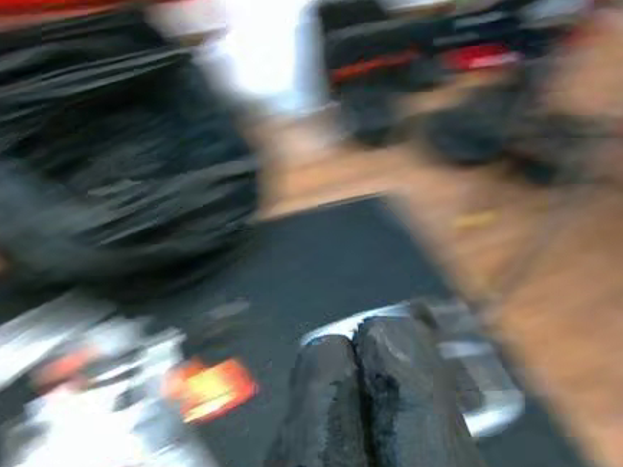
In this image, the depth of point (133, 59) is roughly 39.9 inches.
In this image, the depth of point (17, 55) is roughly 38.2 inches.
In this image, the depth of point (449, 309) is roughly 43.7 inches.
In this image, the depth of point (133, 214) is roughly 35.8 inches.
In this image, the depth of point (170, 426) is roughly 34.4 inches.
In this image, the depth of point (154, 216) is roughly 36.3 inches.
